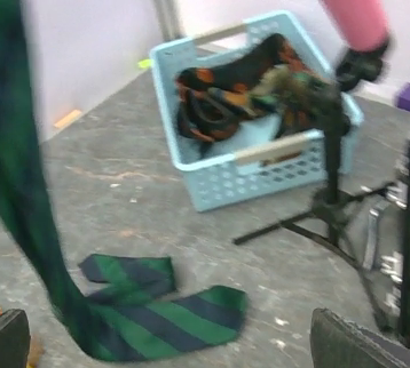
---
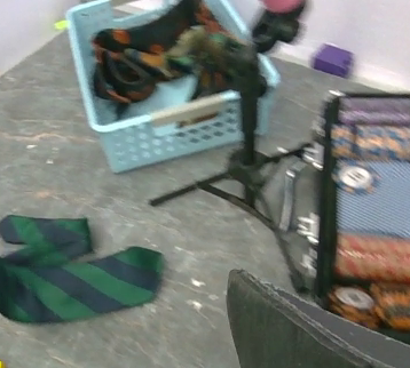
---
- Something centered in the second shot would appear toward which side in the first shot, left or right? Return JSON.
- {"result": "right"}
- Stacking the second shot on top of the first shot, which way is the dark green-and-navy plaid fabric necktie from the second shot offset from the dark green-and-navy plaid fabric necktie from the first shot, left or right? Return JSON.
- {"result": "left"}
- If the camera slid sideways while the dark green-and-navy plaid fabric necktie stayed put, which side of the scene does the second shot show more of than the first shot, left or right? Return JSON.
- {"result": "right"}
